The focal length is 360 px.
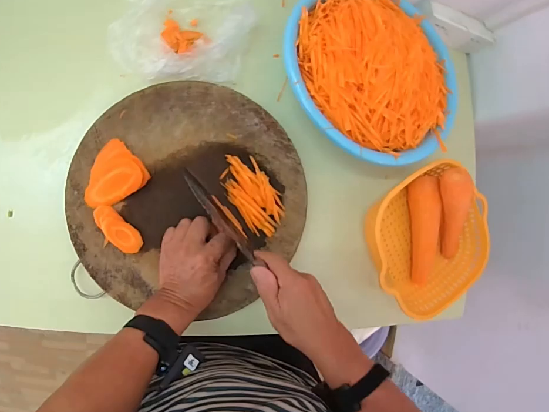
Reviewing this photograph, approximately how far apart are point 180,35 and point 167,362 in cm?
45.4

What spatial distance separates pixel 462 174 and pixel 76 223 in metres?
0.581

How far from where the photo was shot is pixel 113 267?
1.473 feet

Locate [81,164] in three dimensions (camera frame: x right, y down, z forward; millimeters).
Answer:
(-257, -61, 435)

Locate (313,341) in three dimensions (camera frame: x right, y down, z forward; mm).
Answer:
(46, 147, 379)

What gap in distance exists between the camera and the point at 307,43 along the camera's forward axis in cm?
45.3

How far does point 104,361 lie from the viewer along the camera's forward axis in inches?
12.00

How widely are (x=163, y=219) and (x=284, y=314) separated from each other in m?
0.203

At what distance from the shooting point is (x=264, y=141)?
1.653ft

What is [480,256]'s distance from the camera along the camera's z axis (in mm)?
551

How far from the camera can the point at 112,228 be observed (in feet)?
1.425

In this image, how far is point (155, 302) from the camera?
0.410m

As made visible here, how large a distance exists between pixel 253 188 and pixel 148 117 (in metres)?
0.173

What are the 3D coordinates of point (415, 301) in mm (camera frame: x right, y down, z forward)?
(243, 155, 565)

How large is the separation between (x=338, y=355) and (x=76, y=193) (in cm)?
38.7

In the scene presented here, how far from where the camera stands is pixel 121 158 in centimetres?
42.0

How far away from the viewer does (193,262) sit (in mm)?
423
